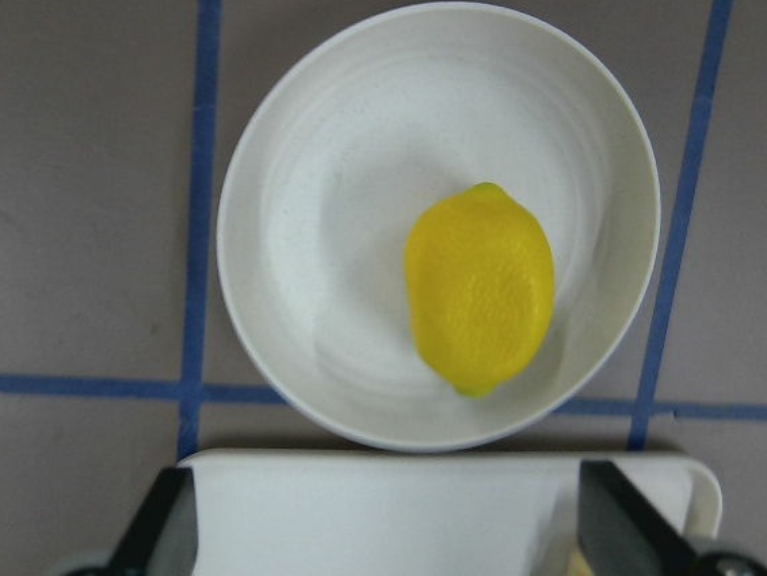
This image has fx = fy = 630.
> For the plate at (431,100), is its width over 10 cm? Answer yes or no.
Yes.
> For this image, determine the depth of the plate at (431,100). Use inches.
11.2
